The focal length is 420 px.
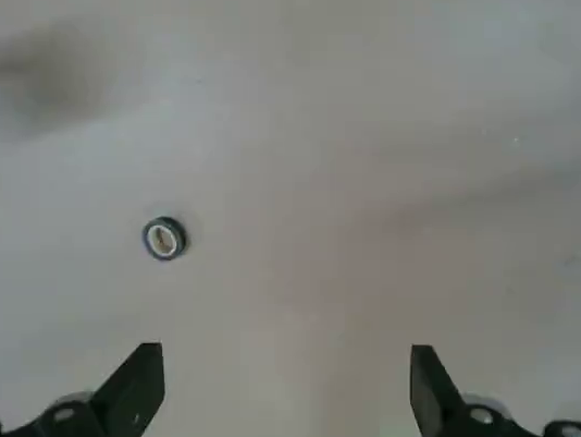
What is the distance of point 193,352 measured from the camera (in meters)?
0.60

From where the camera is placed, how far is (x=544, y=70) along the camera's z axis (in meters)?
0.48

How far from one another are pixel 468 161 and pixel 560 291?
21.7cm

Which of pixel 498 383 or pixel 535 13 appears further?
pixel 498 383

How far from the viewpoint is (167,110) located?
0.52m

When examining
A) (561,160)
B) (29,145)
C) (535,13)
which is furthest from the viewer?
(29,145)

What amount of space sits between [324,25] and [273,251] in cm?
28.2

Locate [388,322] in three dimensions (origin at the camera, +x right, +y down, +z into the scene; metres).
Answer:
(0.133, 0.139, 0.564)

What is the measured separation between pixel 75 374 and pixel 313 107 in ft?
1.65

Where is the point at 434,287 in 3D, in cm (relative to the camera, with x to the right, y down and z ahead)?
(19.0, 9.0, 54.8)

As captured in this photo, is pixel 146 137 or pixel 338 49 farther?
pixel 146 137

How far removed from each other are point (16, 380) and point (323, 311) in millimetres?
458

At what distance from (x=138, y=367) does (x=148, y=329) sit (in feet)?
1.65

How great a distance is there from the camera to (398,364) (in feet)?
1.89

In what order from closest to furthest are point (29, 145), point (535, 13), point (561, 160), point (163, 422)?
point (535, 13) → point (561, 160) → point (29, 145) → point (163, 422)

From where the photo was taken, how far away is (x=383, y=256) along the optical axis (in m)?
0.54

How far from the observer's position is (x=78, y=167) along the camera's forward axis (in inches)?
21.59

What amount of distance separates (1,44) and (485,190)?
0.62 m

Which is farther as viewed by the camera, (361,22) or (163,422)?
(163,422)

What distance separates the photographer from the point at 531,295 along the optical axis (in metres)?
0.54

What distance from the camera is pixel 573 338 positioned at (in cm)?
55.0

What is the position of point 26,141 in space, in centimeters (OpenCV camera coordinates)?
(-33.3, -9.8, 54.6)

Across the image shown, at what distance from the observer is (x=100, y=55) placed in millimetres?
514
